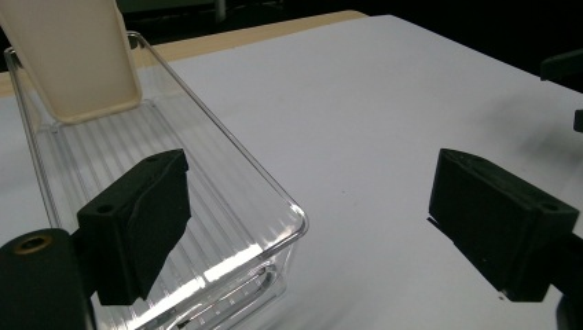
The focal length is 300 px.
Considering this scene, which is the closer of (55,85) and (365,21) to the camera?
(55,85)

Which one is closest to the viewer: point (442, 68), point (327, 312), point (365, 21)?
point (327, 312)

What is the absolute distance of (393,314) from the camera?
19.4 cm

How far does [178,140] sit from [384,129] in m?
0.220

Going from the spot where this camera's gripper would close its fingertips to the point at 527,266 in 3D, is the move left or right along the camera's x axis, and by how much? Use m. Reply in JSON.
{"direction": "right", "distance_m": 0.044}

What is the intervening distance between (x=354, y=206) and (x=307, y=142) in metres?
0.086

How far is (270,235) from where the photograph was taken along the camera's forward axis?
224mm

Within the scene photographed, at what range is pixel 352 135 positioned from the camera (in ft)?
1.059

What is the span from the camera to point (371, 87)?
402mm

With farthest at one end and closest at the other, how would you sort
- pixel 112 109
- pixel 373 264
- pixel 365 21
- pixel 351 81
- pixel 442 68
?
pixel 365 21 > pixel 442 68 > pixel 351 81 > pixel 112 109 > pixel 373 264

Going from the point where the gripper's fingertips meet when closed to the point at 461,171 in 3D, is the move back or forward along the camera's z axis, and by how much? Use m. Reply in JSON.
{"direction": "back", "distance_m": 0.027}

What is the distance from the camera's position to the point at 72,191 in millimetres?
227

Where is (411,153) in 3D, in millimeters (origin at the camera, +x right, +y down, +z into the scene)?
(127, -13, 314)

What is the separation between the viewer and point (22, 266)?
0.055 metres

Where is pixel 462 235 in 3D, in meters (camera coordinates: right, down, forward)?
(0.049, 0.020, 0.085)

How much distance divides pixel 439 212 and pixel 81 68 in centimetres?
30.2

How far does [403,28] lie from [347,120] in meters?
0.362

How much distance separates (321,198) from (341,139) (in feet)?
0.283

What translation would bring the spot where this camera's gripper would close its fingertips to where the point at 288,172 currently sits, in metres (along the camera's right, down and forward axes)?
(-0.013, 0.005, 0.161)

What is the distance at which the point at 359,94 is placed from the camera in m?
0.385

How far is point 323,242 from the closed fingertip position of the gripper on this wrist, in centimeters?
12.8

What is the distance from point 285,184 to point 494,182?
0.194m

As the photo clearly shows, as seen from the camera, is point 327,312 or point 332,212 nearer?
point 327,312

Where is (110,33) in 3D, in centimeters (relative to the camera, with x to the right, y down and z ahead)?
(-15.7, -11.5, 25.8)

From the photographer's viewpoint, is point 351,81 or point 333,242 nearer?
point 333,242

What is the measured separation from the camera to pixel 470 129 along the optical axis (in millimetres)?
359

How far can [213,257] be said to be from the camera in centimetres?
20.5
